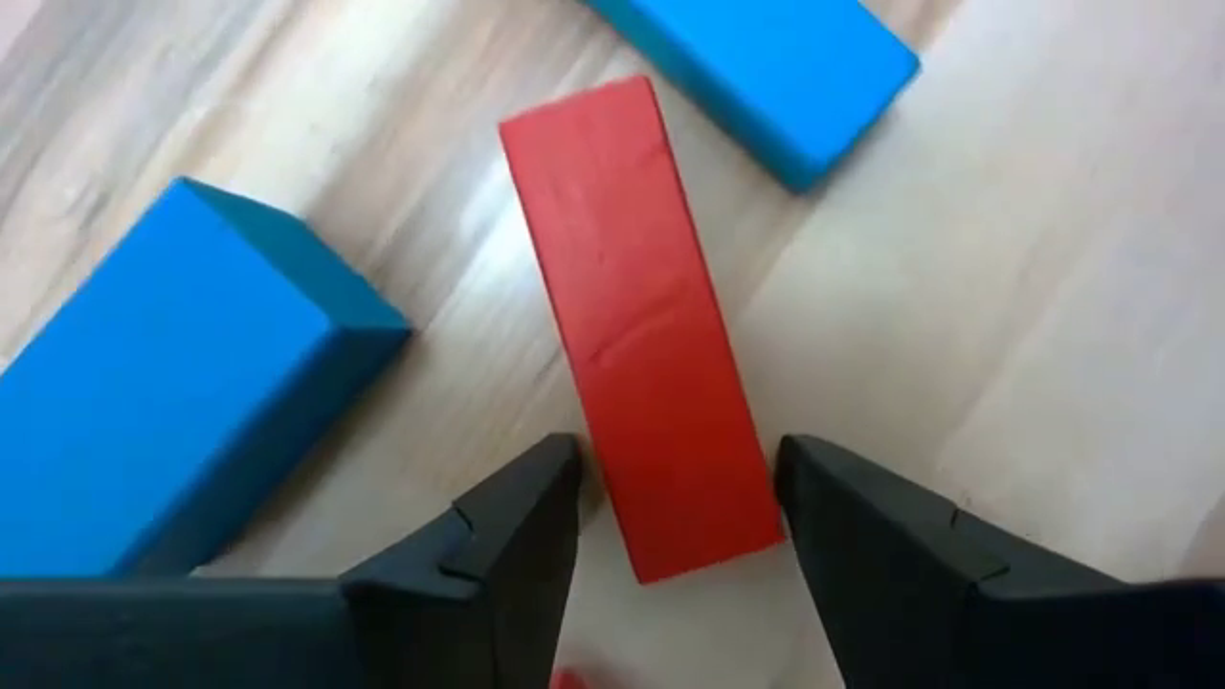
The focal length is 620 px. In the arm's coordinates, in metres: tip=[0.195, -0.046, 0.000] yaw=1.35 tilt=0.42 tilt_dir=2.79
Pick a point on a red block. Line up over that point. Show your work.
Red block: at (642, 320)
Where the gripper would land: (675, 457)
Gap right in the picture ≈ -0.008 m
Gap up in the picture ≈ 0.022 m
Picture right, in the arm's axes = (cos(yaw), sin(yaw)) = (cos(1.35), sin(1.35)) = (0.219, 0.976)
Picture up, in the arm's axes = (-sin(yaw), cos(yaw)) = (-0.976, 0.219)
Move = gap right · picture right + gap up · picture up = -0.008 · (0.219, 0.976) + 0.022 · (-0.976, 0.219) = (-0.023, -0.003) m
Goal = tip + move = (0.195, -0.046) + (-0.023, -0.003) = (0.172, -0.049) m
Length of the move = √((-0.023)² + (-0.003)²) = 0.023 m
Already lined up (within 0.02 m)? 0.023 ≥ 0.02, so no
